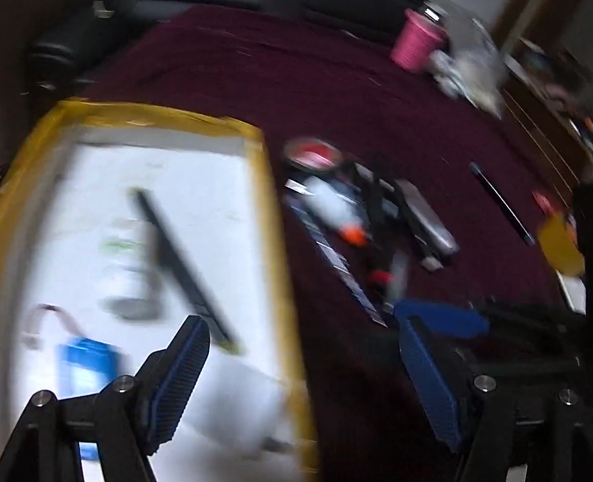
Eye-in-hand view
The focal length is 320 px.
Q1. How far off is pixel 437,72 from whoever took this picture?
A1. 643 mm

Q2. Tell me how far into the scene pixel 397,197 sits, measured from the camera.
A2. 303 mm

Q3. i need the depth for pixel 104,47
A3. 958 mm

Q4. I want to know how far pixel 437,72 is from pixel 411,61.
A4. 88 mm

Q5. Which is the far one, pixel 411,61 or pixel 94,462?
A5. pixel 411,61

